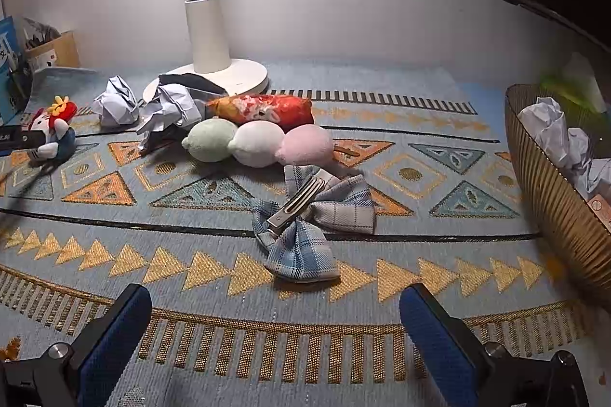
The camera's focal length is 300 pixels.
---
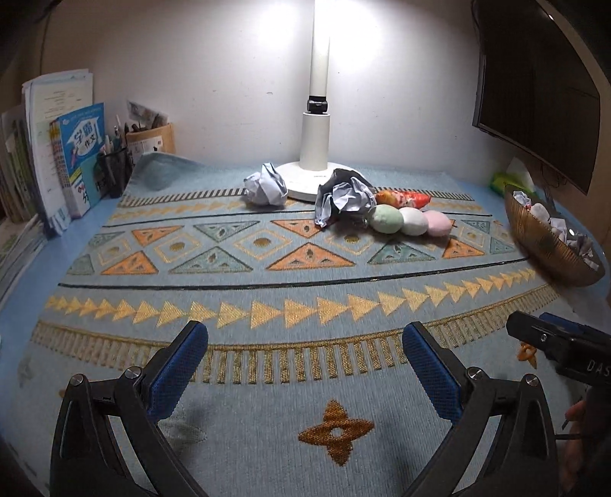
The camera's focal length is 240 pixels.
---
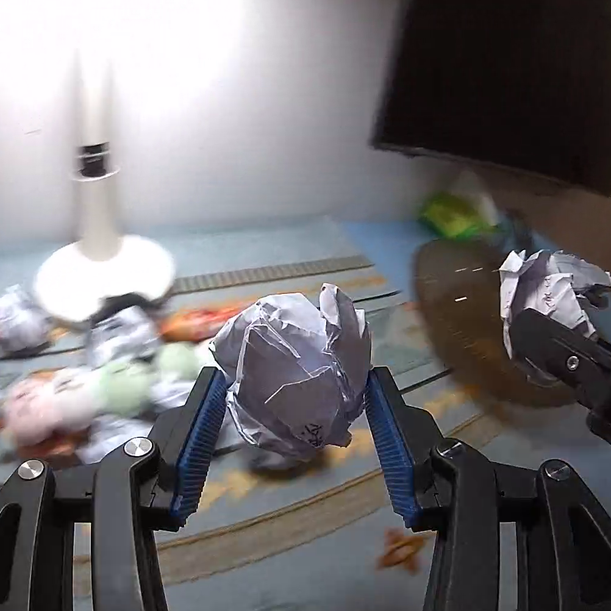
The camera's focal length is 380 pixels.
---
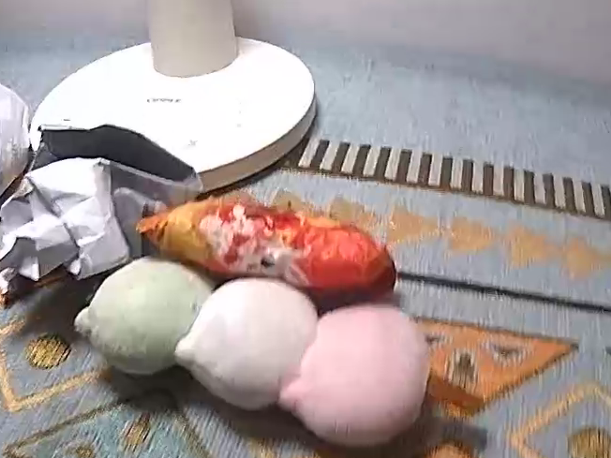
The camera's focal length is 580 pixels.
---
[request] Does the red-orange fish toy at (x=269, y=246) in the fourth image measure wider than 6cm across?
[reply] No
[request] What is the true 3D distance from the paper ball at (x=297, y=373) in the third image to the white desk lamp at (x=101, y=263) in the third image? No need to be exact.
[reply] 35cm
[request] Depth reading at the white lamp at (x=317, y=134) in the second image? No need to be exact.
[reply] 34cm
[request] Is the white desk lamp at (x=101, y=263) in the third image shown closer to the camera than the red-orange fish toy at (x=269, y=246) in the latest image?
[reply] No
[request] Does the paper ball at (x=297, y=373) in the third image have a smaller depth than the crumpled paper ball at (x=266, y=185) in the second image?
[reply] Yes
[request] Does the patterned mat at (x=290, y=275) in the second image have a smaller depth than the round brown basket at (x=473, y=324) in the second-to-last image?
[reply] Yes
